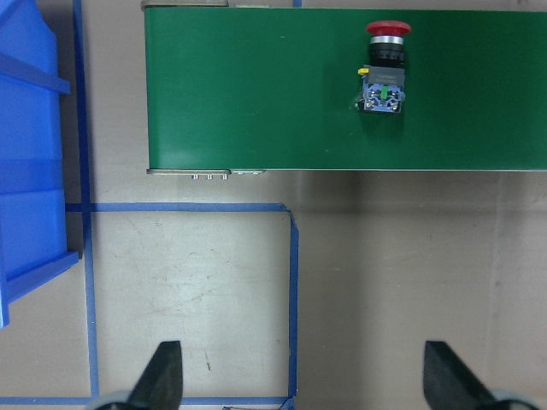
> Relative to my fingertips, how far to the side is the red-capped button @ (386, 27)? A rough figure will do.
right by 9 cm
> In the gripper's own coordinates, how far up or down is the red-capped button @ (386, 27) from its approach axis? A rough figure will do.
up by 20 cm
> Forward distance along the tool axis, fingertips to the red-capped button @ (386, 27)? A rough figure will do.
about 23 cm
